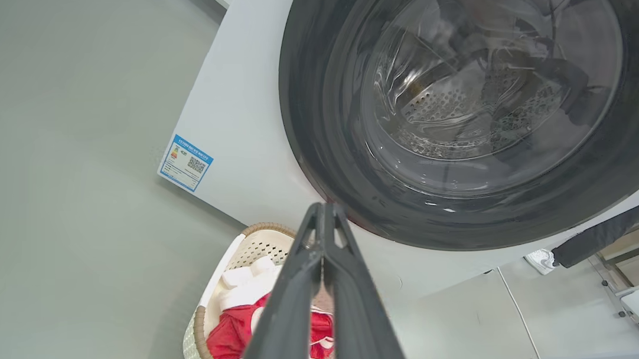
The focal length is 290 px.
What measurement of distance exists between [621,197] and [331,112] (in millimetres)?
406

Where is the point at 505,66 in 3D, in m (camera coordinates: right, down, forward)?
(0.234, -0.142, 0.367)

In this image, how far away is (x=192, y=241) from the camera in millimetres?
533

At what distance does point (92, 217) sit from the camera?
1.474ft

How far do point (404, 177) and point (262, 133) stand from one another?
22.4cm

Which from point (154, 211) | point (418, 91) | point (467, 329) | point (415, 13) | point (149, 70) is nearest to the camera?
point (415, 13)

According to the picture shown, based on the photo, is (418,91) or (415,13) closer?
(415,13)

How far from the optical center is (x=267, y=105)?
0.410m

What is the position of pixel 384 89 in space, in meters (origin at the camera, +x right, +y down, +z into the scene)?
(0.085, -0.118, 0.386)

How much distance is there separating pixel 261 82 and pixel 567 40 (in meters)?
0.362

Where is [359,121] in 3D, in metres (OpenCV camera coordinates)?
(0.055, -0.078, 0.396)

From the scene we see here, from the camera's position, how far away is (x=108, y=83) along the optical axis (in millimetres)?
616

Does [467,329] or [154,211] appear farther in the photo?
[467,329]

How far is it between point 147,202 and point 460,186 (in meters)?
0.548

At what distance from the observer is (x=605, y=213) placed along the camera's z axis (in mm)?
393

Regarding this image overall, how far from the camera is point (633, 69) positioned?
0.973 feet

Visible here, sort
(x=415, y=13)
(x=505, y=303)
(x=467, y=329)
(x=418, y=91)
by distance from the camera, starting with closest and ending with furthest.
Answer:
(x=415, y=13)
(x=418, y=91)
(x=467, y=329)
(x=505, y=303)

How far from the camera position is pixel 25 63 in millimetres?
518

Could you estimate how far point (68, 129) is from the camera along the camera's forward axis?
0.505m

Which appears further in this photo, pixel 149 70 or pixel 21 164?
pixel 149 70

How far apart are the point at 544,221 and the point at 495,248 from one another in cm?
8.2

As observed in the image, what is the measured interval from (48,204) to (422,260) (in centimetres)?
63.2

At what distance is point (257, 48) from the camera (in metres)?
0.372
